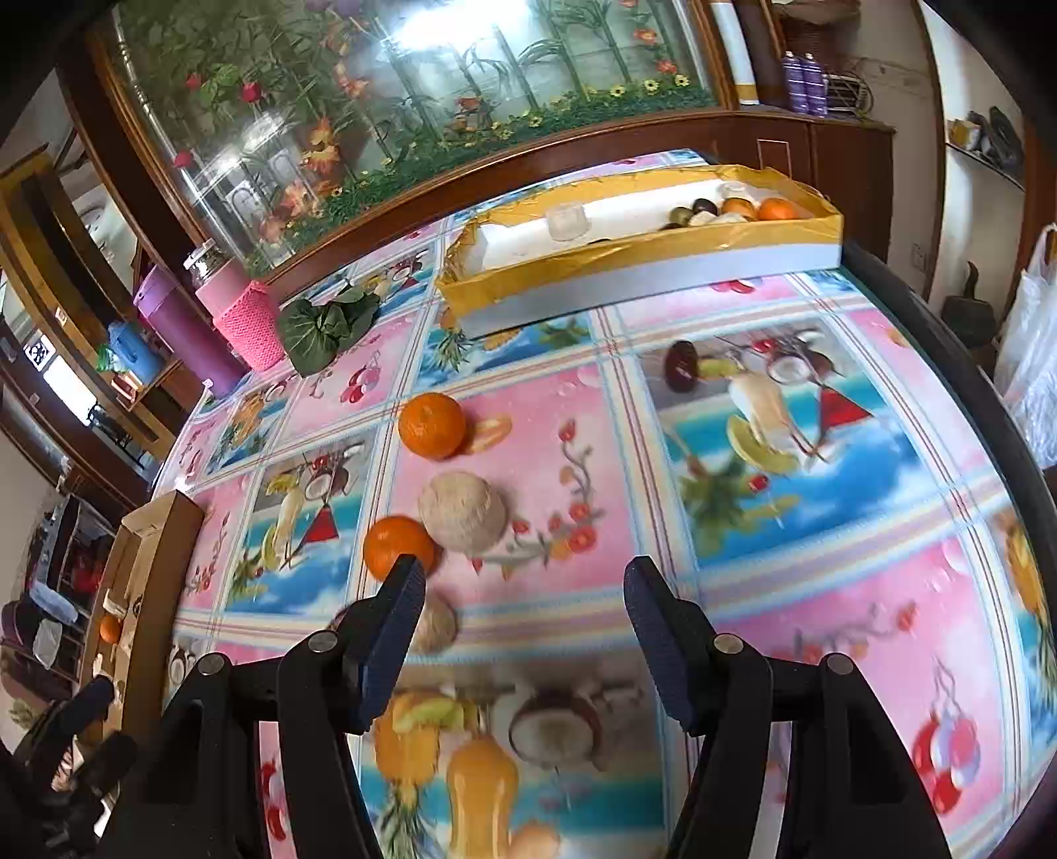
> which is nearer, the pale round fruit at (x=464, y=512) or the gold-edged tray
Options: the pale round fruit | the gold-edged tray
the pale round fruit
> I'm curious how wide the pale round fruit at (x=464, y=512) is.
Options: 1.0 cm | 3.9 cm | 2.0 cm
3.9 cm
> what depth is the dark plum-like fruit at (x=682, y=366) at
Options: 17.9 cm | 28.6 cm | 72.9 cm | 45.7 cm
17.9 cm
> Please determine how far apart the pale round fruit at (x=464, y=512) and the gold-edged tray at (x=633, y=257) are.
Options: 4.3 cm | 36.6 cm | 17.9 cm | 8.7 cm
17.9 cm
